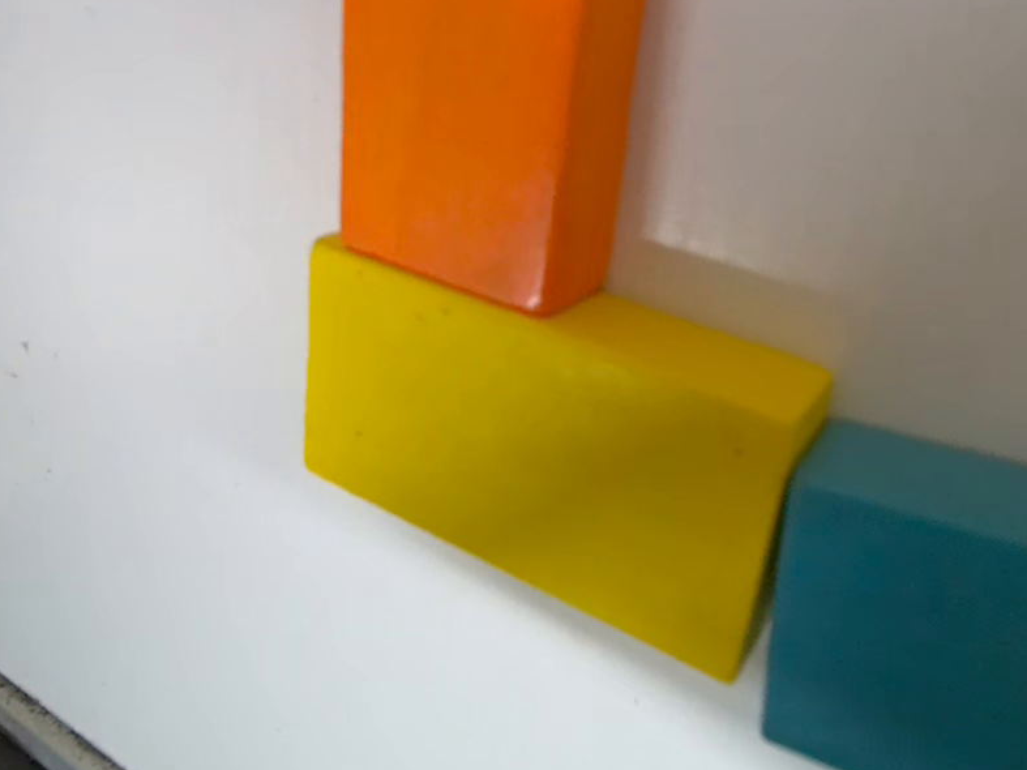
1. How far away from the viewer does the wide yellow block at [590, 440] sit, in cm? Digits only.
9.2
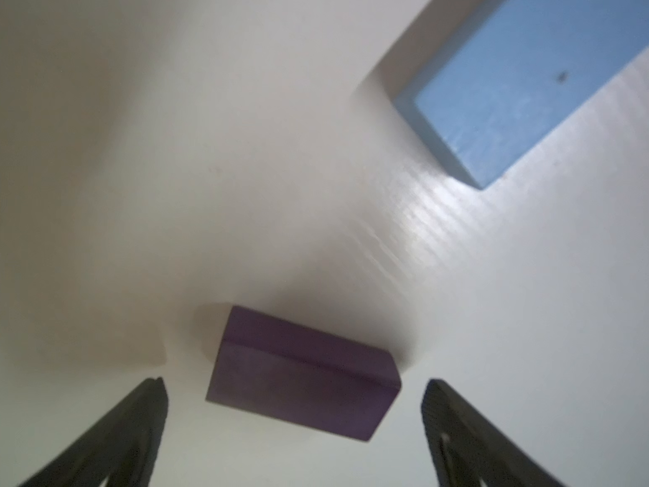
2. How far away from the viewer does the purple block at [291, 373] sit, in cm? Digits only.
8.9
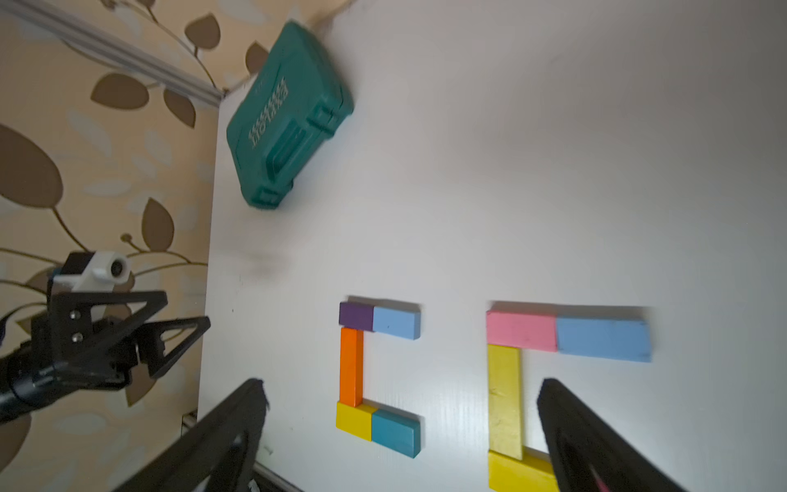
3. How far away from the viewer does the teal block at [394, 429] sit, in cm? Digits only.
31.0
